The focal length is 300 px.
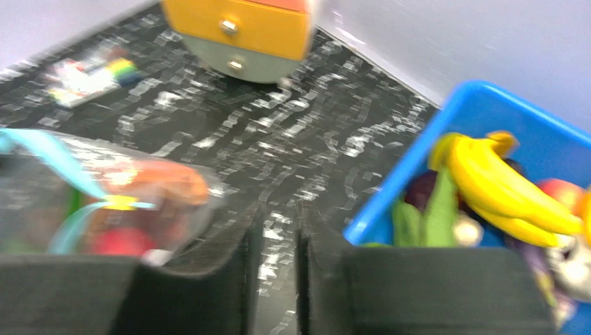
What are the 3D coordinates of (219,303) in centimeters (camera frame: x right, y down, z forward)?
(-1.7, 3.0, 6.7)

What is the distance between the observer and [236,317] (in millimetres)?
89

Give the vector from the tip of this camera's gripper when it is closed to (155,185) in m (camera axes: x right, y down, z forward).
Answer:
(-0.103, -0.005, 0.089)

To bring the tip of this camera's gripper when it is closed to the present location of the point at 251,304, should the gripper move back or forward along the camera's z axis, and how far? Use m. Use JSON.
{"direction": "back", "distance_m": 0.030}

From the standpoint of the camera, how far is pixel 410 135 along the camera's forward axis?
1.748 feet

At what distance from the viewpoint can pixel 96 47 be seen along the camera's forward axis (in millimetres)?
597

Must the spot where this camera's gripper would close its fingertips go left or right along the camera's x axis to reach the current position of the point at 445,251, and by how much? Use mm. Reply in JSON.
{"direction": "right", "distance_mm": 26}

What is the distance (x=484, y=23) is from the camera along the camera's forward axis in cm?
44.5

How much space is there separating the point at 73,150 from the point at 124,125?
36.3 cm

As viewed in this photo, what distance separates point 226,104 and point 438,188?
37.7 centimetres

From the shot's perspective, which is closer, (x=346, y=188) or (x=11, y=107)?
(x=346, y=188)

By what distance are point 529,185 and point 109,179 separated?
1.378 feet

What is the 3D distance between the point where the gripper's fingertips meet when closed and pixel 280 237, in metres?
0.301

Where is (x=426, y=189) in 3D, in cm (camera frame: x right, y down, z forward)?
(17.6, 2.5, 40.6)

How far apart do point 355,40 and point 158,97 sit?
0.409 metres

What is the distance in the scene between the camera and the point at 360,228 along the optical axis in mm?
319

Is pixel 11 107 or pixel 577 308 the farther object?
pixel 11 107

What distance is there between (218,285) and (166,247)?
0.291 meters

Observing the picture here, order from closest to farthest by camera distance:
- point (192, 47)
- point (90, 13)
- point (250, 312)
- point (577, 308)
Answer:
point (250, 312) → point (577, 308) → point (192, 47) → point (90, 13)

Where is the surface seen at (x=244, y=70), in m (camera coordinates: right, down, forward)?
(-0.090, -0.173, 0.525)

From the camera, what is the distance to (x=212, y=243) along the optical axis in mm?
89

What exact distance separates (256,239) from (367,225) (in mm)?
210

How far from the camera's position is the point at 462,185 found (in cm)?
38.9

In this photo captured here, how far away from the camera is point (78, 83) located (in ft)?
1.803

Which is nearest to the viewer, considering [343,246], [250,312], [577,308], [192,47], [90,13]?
[343,246]

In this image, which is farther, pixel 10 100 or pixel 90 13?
pixel 90 13

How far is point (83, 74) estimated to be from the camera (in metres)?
0.560
